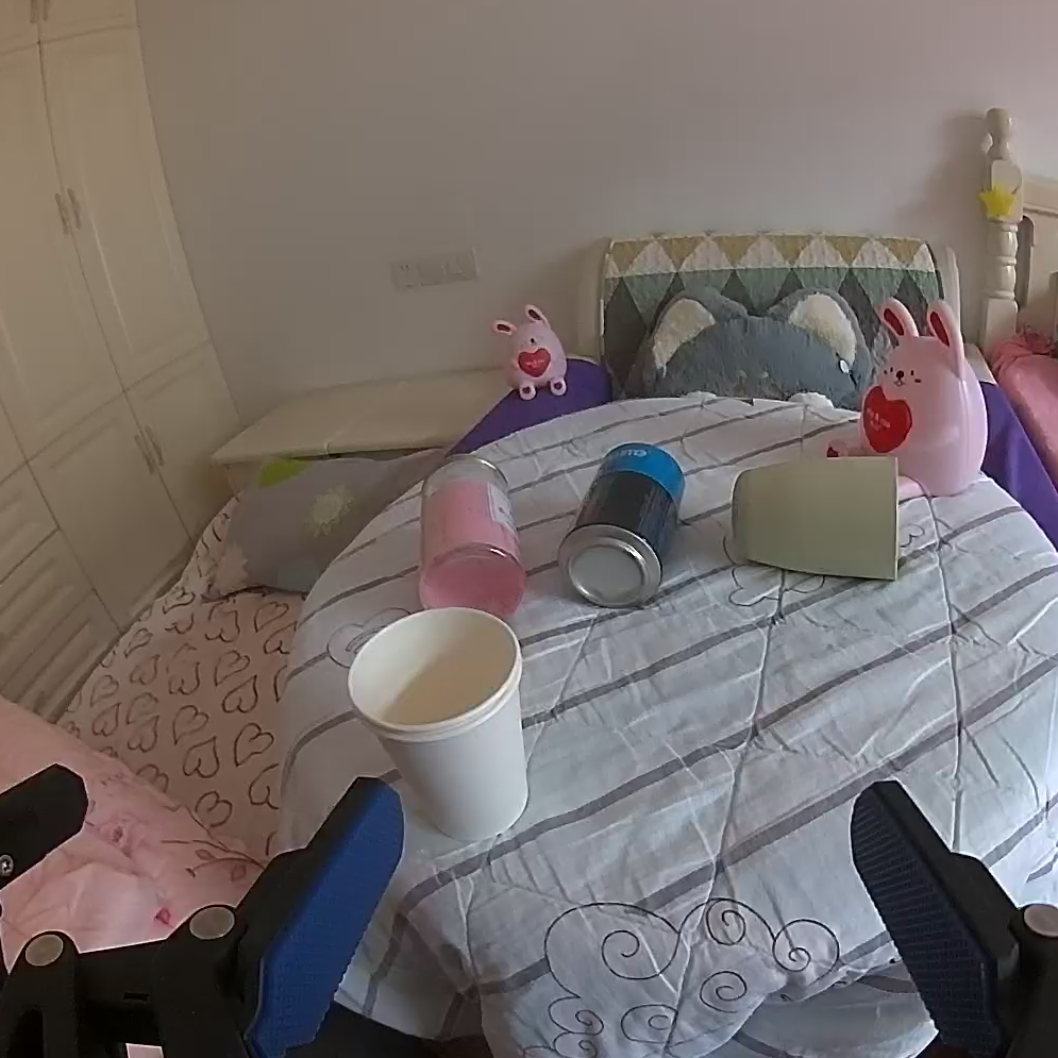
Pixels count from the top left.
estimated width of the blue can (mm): 58
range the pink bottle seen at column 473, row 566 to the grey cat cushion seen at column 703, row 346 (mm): 816
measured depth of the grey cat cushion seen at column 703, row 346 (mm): 1038
